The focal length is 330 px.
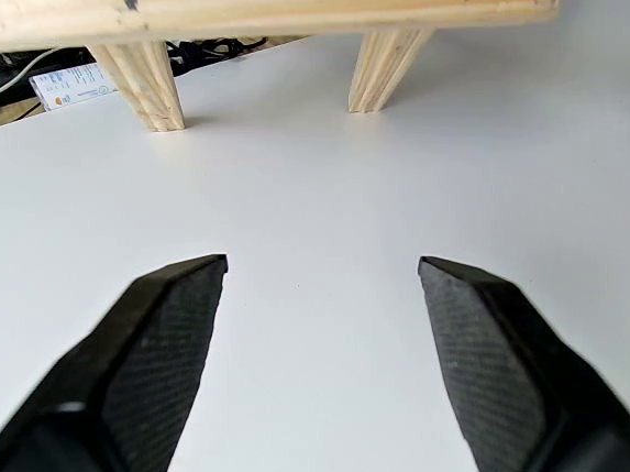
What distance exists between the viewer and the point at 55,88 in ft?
1.295

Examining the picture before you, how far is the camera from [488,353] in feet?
0.202

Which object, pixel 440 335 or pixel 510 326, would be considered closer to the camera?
pixel 510 326

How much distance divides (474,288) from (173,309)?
0.063 m

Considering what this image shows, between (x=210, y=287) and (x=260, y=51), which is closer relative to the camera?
(x=210, y=287)

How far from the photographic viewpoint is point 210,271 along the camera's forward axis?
90 mm

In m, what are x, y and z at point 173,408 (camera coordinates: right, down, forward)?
(-0.029, 0.036, 0.068)

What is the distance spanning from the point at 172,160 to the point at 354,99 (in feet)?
0.667

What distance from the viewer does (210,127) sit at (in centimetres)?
37.4

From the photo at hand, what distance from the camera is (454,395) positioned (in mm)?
75

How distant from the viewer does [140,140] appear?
0.359 m

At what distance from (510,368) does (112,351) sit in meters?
0.067

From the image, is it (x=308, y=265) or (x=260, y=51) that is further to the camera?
(x=260, y=51)

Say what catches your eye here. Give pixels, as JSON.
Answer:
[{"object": "stool", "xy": [271, 9]}]

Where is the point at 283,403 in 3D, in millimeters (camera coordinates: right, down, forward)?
(-18, 92, 178)

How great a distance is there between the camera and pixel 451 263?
92 millimetres

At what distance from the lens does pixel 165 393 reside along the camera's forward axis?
65mm

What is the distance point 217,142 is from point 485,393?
345 mm
